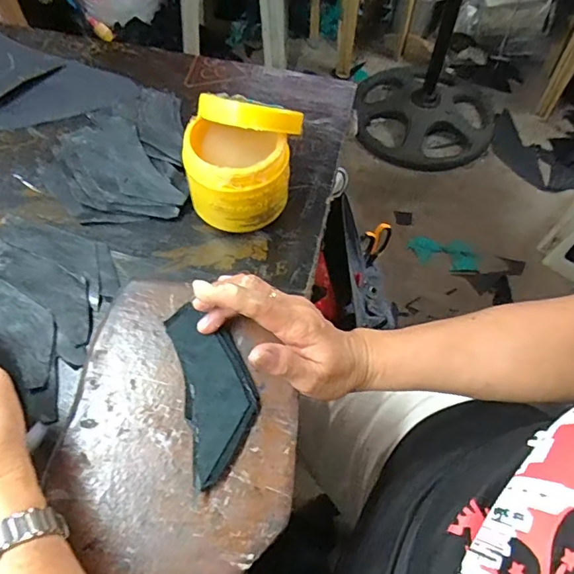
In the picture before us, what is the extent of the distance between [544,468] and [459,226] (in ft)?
3.92

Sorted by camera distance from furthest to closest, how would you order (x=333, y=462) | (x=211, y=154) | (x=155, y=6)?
(x=155, y=6) > (x=333, y=462) > (x=211, y=154)

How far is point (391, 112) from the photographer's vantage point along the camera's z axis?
1.55 m

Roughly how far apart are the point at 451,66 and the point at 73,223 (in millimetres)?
1600

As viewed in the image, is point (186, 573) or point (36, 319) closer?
point (186, 573)

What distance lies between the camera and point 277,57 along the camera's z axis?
5.119ft

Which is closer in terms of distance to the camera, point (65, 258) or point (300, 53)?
point (65, 258)

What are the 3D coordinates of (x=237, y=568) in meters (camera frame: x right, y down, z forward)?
(-0.033, 0.185, 0.316)

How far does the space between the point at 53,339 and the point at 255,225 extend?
0.20 m

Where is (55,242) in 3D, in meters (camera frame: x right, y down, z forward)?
(-0.222, -0.043, 0.461)

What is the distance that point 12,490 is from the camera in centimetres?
28.1

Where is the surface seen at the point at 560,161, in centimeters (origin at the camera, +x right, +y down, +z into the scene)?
(82.8, -38.1, 145.5)

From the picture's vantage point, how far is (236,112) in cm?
39.2

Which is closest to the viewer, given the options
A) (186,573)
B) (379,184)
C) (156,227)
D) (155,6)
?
(186,573)

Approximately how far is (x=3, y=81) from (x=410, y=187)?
3.643 feet

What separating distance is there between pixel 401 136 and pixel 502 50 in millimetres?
469

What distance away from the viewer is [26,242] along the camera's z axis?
1.505ft

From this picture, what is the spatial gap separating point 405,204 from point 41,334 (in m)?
1.17

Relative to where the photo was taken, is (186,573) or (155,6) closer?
(186,573)

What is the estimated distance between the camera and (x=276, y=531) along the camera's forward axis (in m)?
0.33

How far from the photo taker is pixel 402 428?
0.52 m

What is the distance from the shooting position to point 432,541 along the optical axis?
12.02 inches

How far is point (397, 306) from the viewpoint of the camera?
1.25 m
